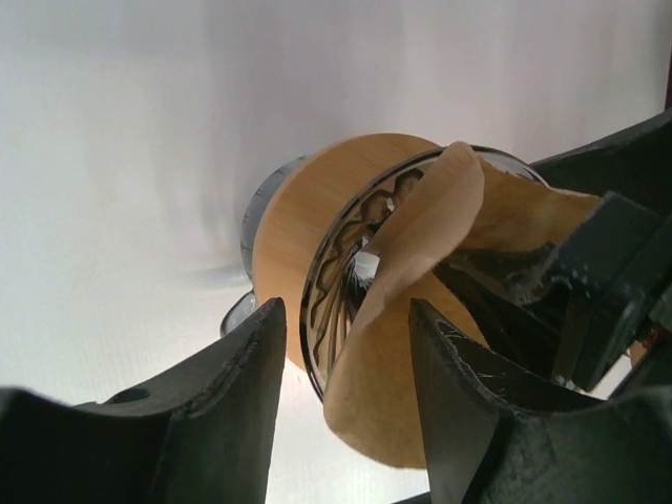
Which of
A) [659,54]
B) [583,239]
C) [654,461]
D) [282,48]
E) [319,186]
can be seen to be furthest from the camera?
[659,54]

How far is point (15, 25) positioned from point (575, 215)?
27.2 cm

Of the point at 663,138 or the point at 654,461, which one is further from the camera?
the point at 663,138

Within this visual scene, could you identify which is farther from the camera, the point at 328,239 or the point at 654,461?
the point at 328,239

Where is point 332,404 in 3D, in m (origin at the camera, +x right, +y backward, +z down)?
(-0.001, -0.136, 0.046)

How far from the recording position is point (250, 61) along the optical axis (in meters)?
0.267

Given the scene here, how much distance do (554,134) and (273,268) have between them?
0.270 meters

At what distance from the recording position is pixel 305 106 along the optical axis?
0.928ft

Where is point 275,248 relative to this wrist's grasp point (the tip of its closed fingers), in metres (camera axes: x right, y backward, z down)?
(-0.029, -0.039, -0.020)

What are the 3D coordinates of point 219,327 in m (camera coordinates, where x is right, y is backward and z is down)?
(-0.075, -0.297, 0.049)

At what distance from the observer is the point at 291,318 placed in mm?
197

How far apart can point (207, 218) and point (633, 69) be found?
355mm

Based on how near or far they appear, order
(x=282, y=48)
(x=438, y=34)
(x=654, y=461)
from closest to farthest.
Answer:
(x=654, y=461) < (x=282, y=48) < (x=438, y=34)

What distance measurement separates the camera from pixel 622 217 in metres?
0.083

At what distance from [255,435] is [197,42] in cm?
23.2

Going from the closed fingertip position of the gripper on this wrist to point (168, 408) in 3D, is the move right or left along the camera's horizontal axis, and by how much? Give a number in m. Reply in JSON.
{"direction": "left", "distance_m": 0.026}

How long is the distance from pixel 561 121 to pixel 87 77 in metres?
0.325

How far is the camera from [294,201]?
0.186 meters

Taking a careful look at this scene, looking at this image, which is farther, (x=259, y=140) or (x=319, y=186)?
(x=259, y=140)

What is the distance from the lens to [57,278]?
262mm

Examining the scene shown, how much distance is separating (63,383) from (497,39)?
0.362m

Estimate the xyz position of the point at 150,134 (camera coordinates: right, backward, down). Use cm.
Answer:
(-10.5, -26.0, -6.7)

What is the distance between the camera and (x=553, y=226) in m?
0.134

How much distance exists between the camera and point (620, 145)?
0.496 ft

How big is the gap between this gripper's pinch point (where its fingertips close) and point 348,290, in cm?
0.6

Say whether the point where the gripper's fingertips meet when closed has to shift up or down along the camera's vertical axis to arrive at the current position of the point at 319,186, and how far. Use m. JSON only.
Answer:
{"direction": "up", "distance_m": 0.045}

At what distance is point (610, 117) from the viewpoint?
0.360 m
